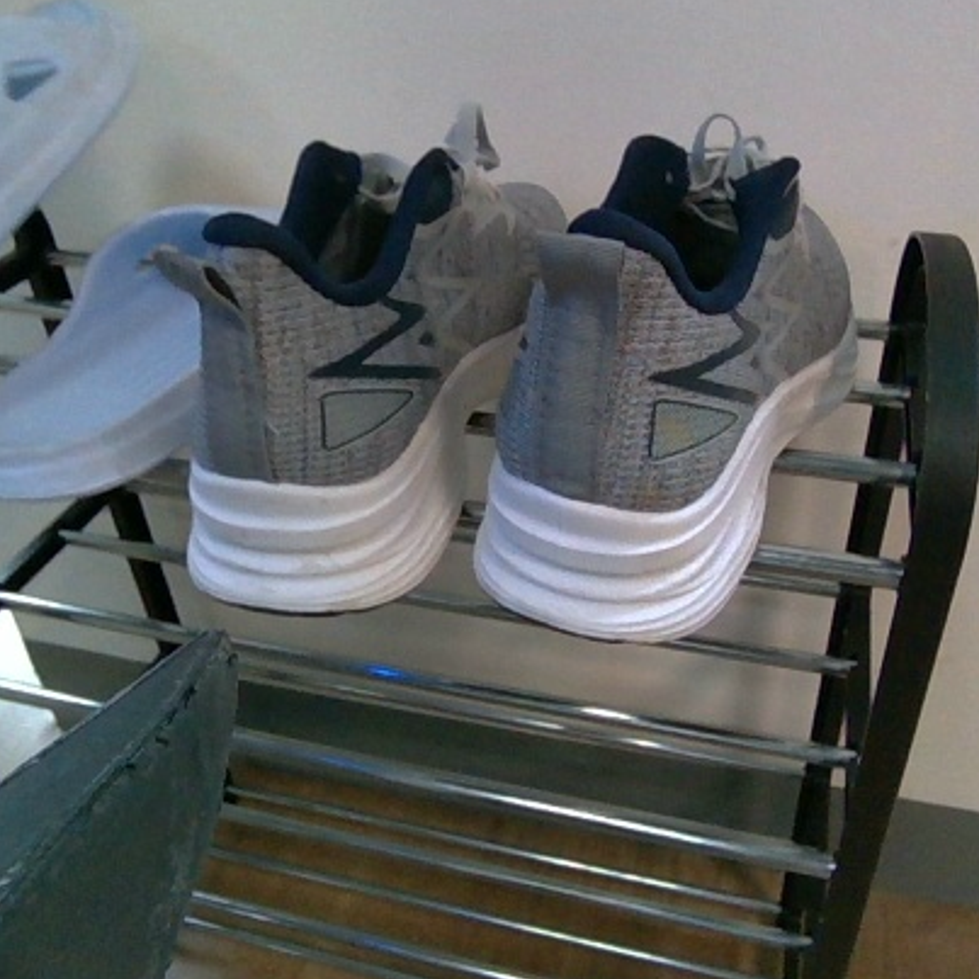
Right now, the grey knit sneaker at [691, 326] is 16.9 centimetres from the gripper tips.
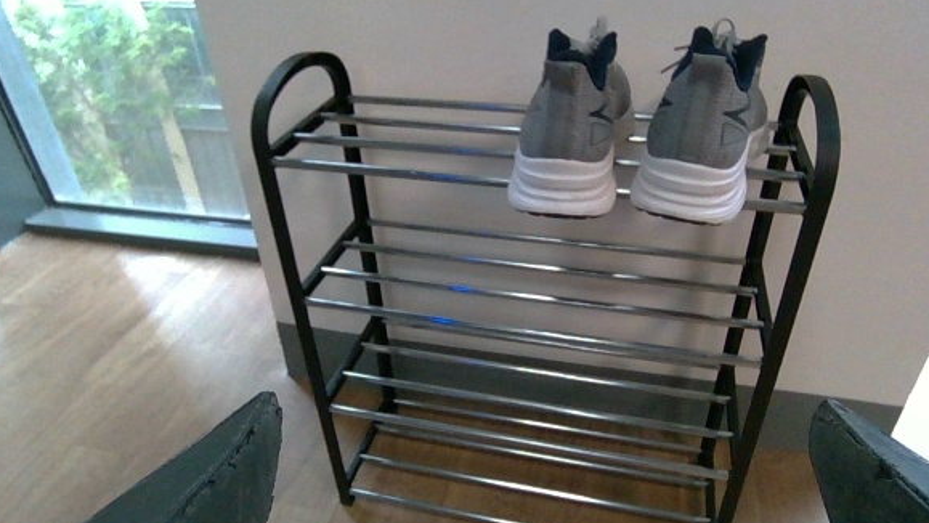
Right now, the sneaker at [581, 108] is 39.9 centimetres from the gripper tips.
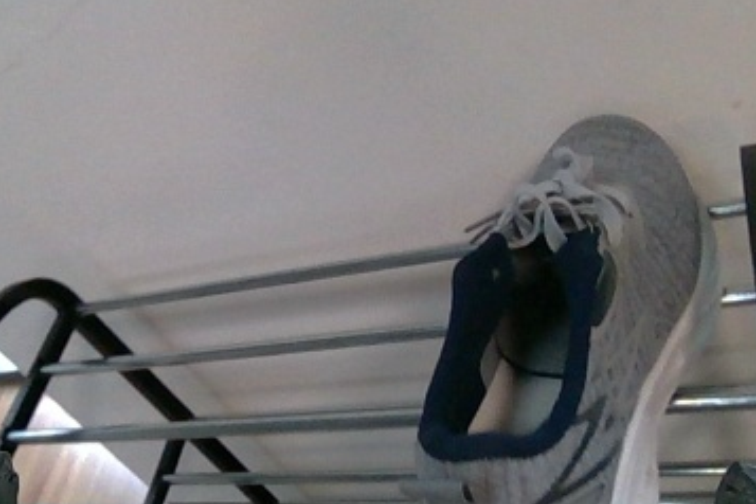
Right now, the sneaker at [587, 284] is 22.8 centimetres from the gripper tips.
